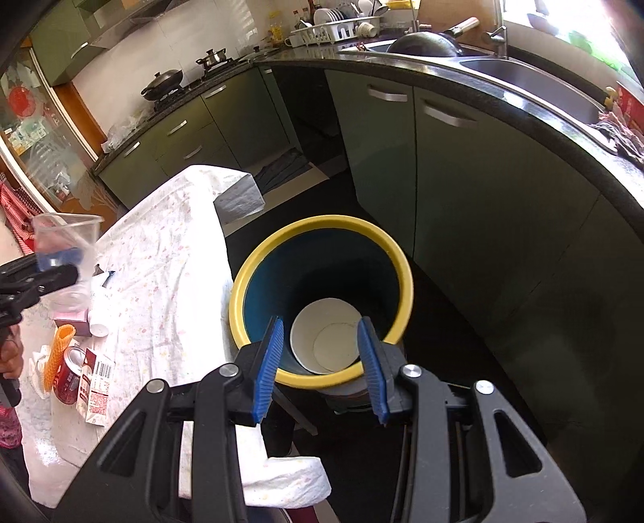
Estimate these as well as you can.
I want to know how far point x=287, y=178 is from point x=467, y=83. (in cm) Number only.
137.8
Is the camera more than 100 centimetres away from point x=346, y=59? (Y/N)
N
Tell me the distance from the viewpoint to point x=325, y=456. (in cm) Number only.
67.4
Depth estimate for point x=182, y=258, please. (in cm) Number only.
33.0
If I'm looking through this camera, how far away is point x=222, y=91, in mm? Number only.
1169
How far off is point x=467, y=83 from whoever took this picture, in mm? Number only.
278
